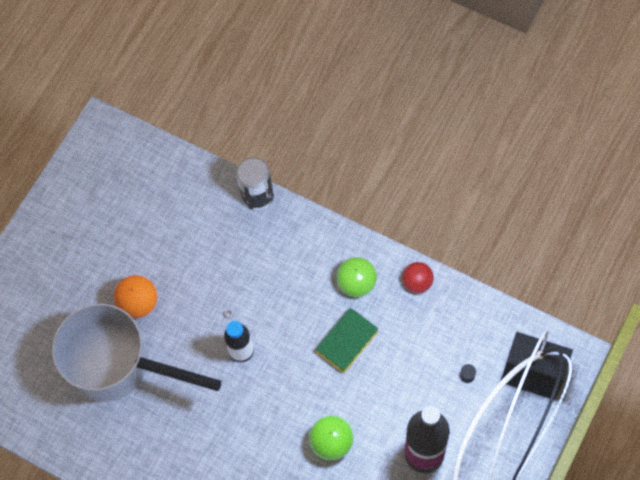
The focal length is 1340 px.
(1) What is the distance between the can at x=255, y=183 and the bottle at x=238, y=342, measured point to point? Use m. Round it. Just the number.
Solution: 0.3
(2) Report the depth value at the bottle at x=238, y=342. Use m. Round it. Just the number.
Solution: 2.5
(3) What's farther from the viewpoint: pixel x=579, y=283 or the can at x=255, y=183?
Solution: pixel x=579, y=283
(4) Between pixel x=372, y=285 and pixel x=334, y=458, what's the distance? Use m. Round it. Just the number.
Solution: 0.3
